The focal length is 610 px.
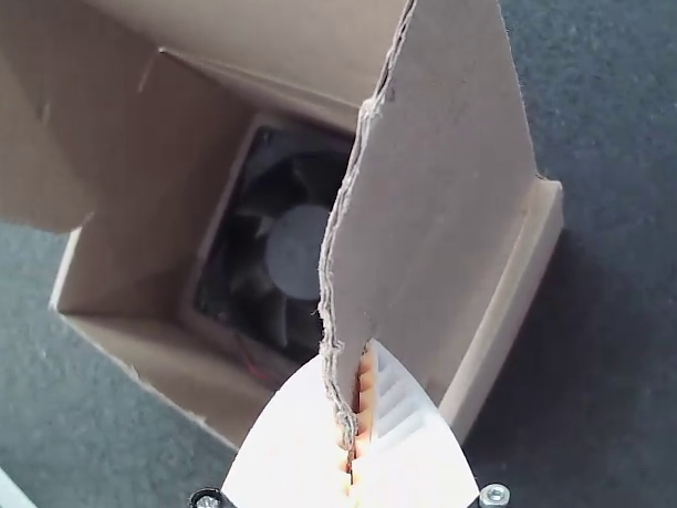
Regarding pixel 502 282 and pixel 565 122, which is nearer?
pixel 502 282

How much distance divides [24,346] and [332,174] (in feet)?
0.856

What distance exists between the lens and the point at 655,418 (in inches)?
8.84

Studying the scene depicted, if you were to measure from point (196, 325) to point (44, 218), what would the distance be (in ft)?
0.363

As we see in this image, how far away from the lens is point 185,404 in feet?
0.689

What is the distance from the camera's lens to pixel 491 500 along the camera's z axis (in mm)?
97

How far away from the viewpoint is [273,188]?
280mm

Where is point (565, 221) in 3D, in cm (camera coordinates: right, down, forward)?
(10.0, -1.4, 25.2)

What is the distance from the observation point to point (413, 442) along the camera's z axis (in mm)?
113

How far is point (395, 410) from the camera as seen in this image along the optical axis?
0.398ft

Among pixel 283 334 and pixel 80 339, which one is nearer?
pixel 283 334

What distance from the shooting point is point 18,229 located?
0.387m

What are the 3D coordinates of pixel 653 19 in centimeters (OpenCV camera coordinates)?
(15.7, -11.8, 24.3)

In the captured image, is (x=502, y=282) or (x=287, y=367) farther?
(x=287, y=367)

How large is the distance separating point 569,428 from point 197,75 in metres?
0.232

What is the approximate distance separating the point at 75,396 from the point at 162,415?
0.245 feet

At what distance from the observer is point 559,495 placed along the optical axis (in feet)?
0.775

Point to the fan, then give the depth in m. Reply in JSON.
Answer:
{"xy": [273, 262], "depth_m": 0.270}
